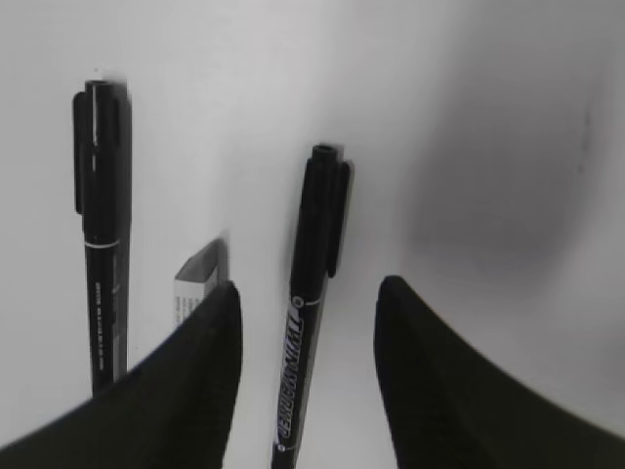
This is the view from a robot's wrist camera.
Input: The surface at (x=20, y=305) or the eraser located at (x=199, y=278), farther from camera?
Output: The surface at (x=20, y=305).
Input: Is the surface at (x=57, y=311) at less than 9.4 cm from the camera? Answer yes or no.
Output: No.
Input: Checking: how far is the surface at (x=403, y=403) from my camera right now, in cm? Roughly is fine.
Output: Roughly 10 cm.
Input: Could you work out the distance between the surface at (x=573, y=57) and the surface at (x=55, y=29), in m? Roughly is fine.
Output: Roughly 0.14 m.
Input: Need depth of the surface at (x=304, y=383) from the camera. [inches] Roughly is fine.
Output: Roughly 7 in.
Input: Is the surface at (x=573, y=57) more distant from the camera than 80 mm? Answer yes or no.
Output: Yes.
